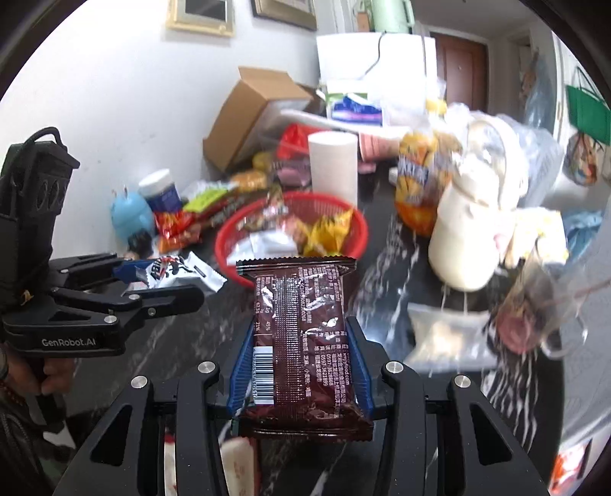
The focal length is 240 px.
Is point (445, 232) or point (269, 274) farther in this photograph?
point (445, 232)

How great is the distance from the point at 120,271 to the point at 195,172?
0.459m

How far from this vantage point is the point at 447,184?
9.90 inches

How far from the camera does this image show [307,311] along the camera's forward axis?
106 mm

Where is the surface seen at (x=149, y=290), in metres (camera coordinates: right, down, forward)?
(-0.090, 0.018, 0.119)

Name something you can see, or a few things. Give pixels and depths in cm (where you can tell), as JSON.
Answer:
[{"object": "clear bag", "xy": [443, 336]}, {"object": "dark brown snack packet", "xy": [302, 336], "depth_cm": 9.9}, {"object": "basket", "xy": [225, 248]}]

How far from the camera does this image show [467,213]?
0.592ft

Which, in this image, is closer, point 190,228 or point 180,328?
point 180,328

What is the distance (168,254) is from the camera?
0.350m

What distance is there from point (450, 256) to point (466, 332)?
0.301 feet

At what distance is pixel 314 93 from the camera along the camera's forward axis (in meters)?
0.601

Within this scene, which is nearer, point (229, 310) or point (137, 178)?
point (229, 310)

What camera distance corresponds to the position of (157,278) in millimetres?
153

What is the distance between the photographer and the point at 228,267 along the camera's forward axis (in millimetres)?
229

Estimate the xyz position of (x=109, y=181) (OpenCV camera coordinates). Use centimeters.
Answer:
(-37.6, -15.5, 32.9)

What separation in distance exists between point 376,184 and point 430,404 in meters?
0.459

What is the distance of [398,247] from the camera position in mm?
309

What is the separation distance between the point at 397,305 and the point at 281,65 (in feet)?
2.993
